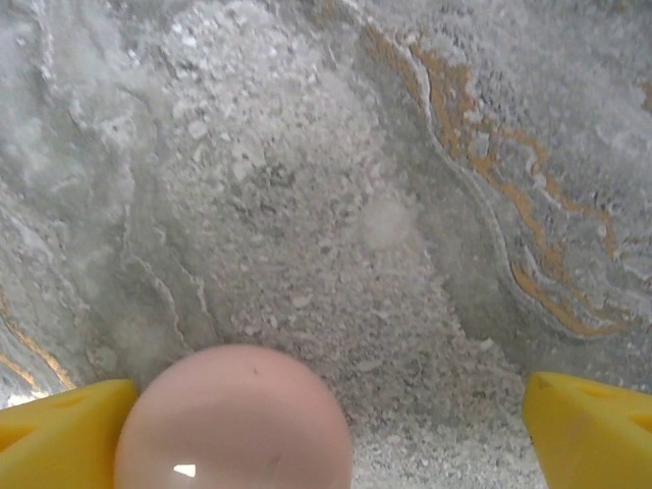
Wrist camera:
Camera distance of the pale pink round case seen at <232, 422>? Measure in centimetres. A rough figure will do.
8 centimetres
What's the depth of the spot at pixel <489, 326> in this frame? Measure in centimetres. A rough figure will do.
10 centimetres
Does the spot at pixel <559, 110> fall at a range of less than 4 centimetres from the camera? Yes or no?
No
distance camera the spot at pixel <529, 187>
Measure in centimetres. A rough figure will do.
10 centimetres
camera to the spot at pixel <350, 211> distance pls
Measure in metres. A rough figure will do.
0.09 metres
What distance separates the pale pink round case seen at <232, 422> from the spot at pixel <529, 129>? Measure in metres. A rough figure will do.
0.09 metres
